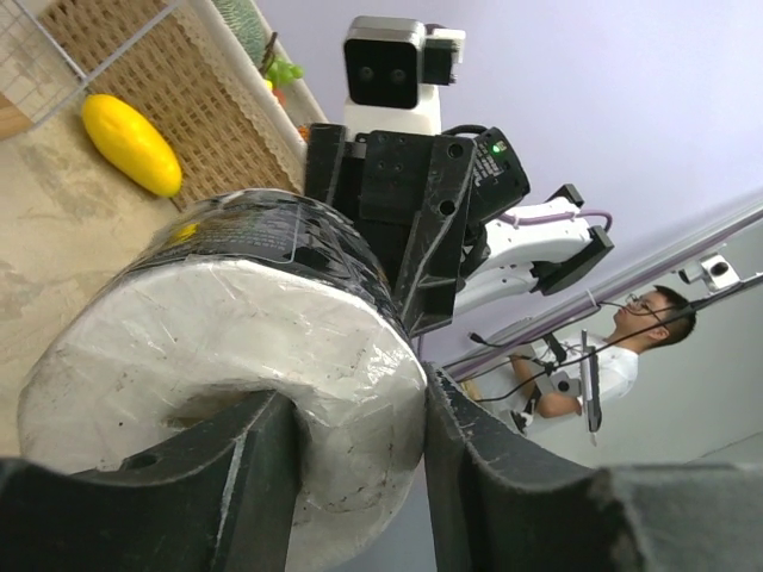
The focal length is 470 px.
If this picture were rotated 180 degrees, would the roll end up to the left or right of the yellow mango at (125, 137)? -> left
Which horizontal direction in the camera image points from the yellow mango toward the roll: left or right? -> right
